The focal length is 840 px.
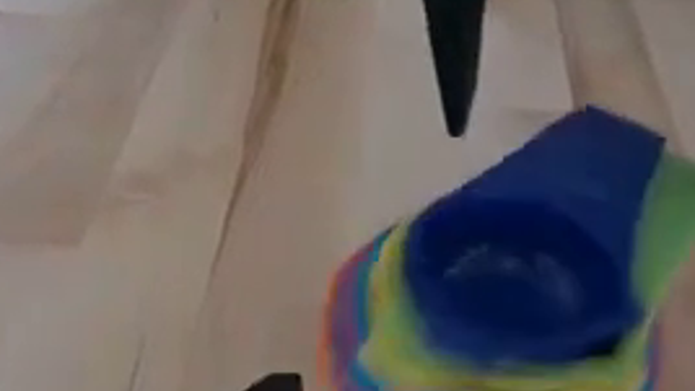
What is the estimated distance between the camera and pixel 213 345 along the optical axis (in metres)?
0.264

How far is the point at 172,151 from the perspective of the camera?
1.116 ft

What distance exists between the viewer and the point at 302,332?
268 mm

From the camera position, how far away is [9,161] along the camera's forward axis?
0.331 metres

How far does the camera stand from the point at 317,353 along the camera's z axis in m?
0.262

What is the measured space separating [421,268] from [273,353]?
86mm

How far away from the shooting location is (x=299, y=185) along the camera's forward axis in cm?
32.5

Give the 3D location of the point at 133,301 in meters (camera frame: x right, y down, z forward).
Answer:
(-0.067, 0.035, 0.278)

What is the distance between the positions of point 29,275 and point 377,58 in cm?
18.6

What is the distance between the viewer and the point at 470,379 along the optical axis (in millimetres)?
174

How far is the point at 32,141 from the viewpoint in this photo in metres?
0.341

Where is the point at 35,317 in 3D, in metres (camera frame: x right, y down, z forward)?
(-0.095, 0.038, 0.271)

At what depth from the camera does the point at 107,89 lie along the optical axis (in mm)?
373

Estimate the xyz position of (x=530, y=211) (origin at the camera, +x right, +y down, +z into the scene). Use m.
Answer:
(0.045, 0.004, 0.202)

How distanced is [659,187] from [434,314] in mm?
82
